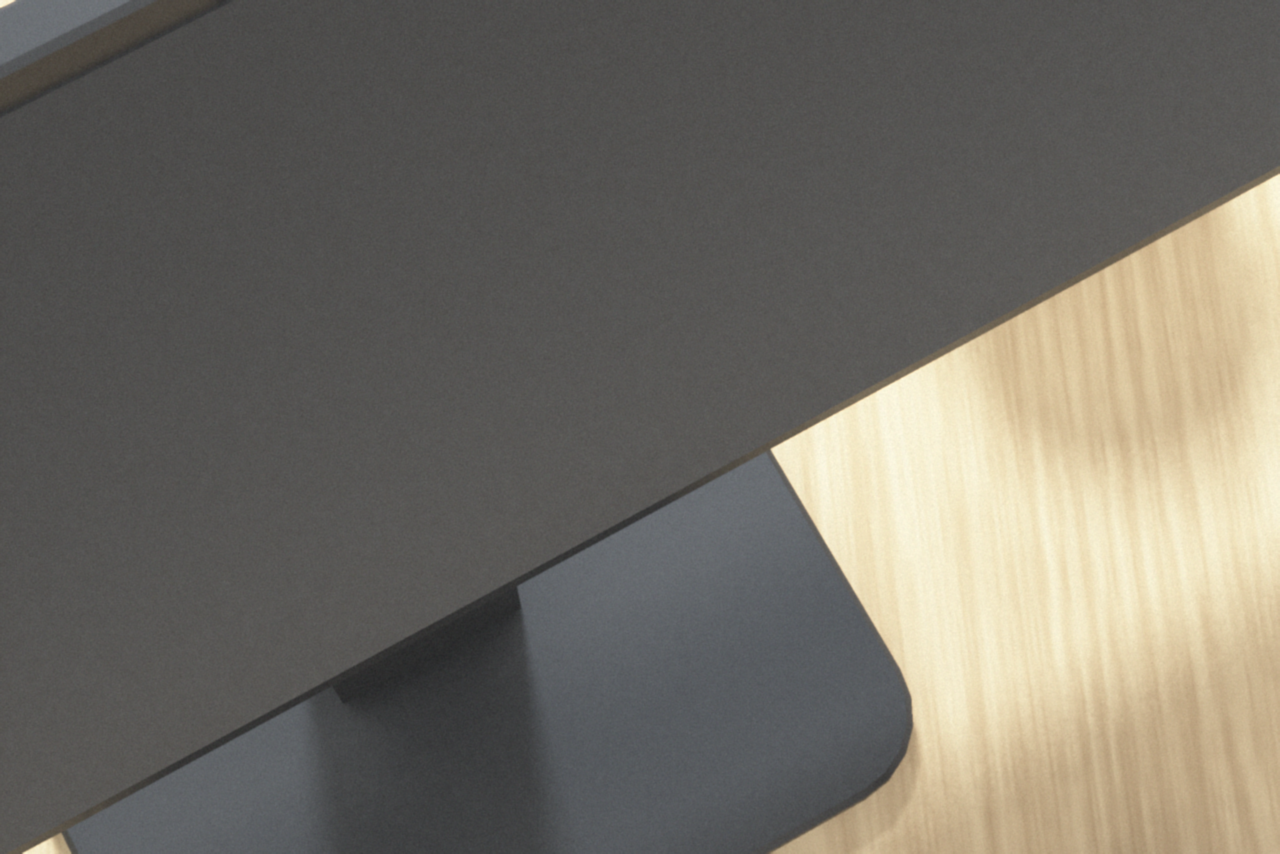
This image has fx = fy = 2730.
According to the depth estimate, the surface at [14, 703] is 53.9 cm from the camera.
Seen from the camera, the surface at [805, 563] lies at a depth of 75.1 cm.
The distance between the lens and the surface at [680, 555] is 75.2 cm.
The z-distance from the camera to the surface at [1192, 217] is 69.8 cm.
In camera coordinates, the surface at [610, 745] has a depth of 73.8 cm.
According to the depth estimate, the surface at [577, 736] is 73.8 cm from the camera.
